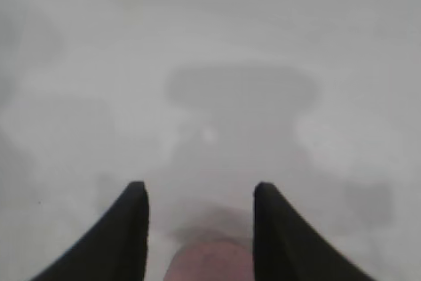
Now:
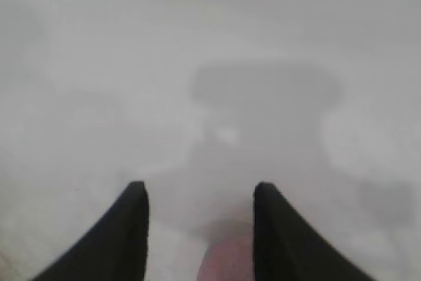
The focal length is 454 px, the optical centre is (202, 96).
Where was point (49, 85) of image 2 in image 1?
[8, 92]
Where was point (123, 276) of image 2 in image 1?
on the gripper
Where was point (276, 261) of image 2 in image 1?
on the gripper
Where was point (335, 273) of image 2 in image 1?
on the gripper
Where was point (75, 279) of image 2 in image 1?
on the gripper
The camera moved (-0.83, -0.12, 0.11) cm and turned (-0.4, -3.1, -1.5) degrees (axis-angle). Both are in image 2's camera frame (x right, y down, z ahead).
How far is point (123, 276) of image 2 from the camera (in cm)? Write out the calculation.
Same point in image 1: it moves with the camera, so can't triangulate
Depth ≈ 9.1 cm
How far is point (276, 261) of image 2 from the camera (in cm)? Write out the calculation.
Same point in image 1: it moves with the camera, so can't triangulate
Depth ≈ 9.6 cm
